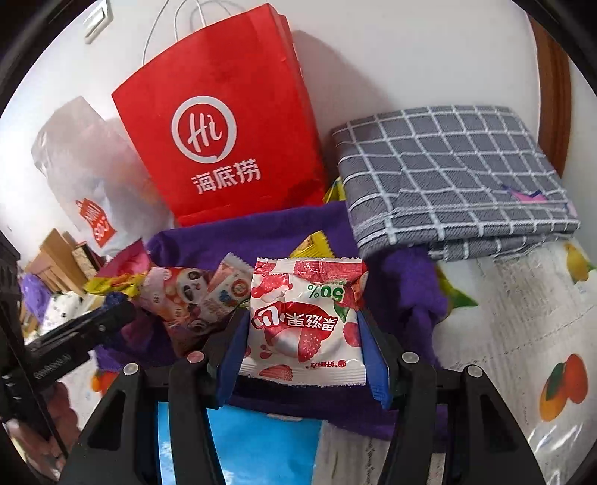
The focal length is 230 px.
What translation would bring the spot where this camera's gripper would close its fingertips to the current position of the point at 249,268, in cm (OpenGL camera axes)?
(-4.2, 2.5, -4.3)

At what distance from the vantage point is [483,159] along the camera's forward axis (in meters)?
0.216

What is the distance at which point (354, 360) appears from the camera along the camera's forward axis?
0.093m

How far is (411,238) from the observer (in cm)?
16.6

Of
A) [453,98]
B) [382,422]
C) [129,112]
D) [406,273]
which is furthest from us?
[453,98]

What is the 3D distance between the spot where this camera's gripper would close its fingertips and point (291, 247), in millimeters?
139

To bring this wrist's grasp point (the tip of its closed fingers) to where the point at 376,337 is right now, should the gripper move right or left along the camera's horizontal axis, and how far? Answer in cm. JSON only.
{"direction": "right", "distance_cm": 2.8}

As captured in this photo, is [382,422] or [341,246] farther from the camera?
[341,246]

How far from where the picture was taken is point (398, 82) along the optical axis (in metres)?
0.245

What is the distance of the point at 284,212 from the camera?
0.867 ft

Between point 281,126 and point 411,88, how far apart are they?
219mm

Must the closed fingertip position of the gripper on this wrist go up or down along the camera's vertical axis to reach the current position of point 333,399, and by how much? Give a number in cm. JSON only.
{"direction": "down", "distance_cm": 6.5}

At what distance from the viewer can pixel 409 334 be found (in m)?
0.134

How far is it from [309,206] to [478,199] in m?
0.188

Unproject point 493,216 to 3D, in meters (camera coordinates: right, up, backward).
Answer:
(0.178, 0.035, -0.159)

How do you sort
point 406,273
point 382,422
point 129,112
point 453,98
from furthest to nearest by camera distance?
point 453,98, point 129,112, point 406,273, point 382,422

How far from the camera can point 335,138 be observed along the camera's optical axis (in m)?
0.293

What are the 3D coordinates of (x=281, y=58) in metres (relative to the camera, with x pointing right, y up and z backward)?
(-0.021, 0.186, -0.159)

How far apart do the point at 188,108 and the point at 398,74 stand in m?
0.286

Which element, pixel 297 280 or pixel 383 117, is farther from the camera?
pixel 383 117

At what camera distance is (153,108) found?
18.6cm

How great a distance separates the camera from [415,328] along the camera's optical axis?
13.3 cm

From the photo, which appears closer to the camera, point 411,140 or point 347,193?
point 347,193

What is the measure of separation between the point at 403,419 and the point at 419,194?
196 mm

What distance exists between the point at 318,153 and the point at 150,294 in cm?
24.0

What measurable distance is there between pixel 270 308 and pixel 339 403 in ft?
0.293

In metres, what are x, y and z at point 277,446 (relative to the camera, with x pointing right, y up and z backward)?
(-0.012, -0.090, -0.079)
